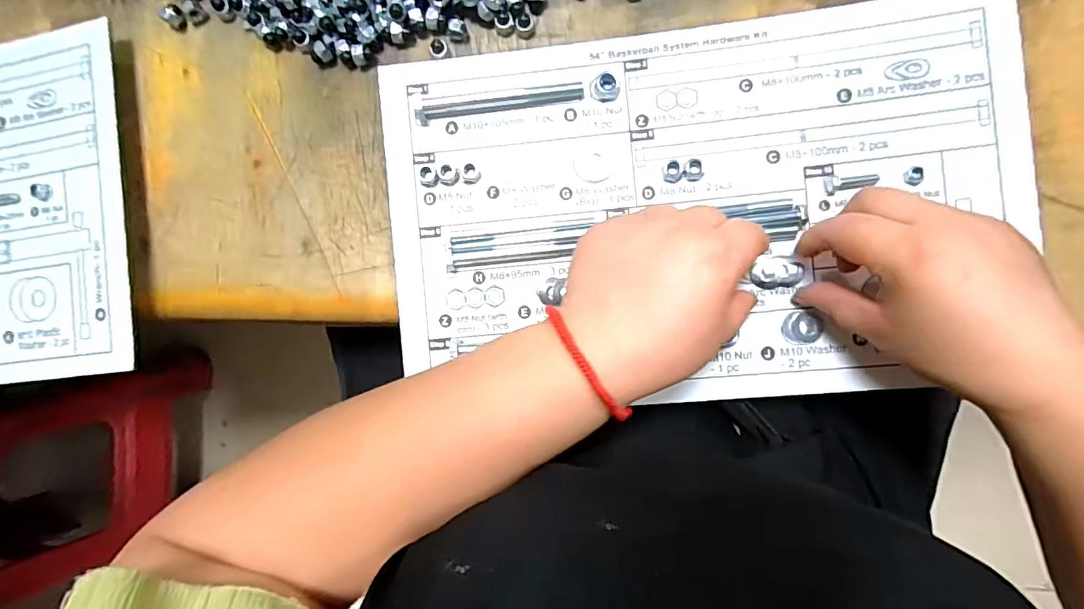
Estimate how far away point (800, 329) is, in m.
0.308
